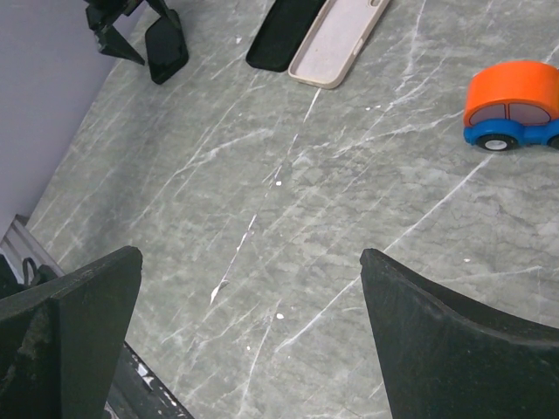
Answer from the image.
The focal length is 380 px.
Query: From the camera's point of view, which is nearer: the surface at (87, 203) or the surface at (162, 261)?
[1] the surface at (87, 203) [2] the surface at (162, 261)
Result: [2] the surface at (162, 261)
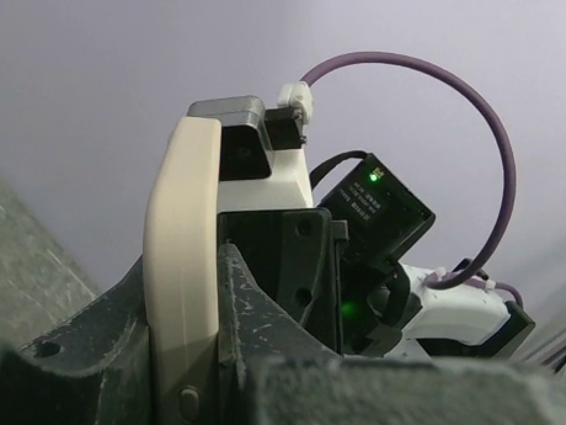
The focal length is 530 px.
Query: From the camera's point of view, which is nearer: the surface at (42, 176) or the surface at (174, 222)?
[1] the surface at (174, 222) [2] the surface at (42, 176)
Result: [1] the surface at (174, 222)
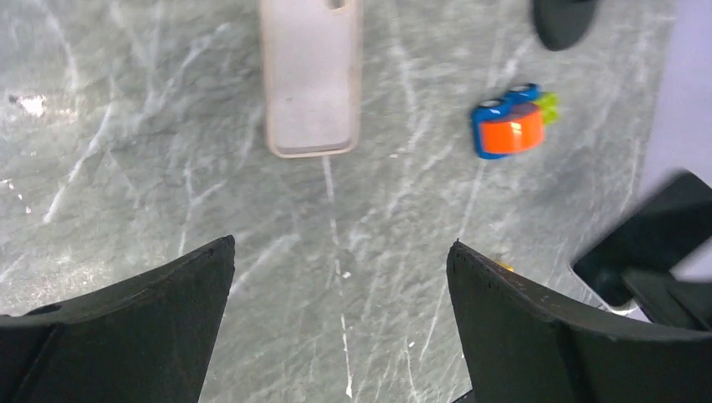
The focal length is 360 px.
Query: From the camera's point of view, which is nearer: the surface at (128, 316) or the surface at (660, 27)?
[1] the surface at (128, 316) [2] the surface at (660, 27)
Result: [1] the surface at (128, 316)
